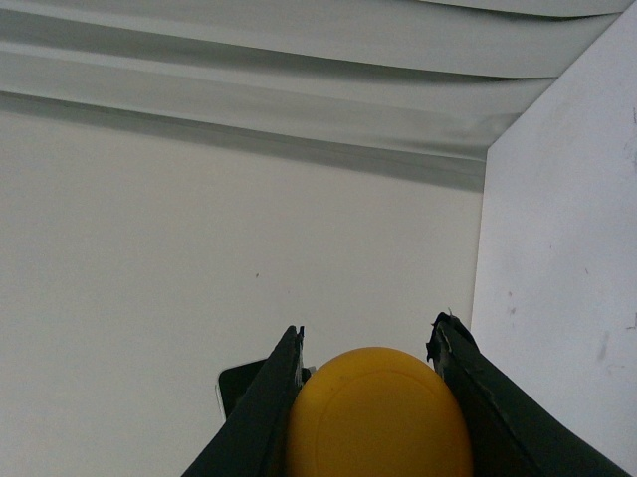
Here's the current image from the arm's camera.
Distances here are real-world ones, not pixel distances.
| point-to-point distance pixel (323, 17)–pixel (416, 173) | 40.9 cm |
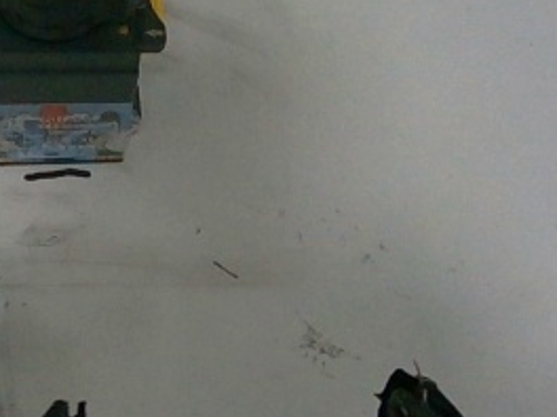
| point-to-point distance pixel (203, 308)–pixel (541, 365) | 7.5 cm |
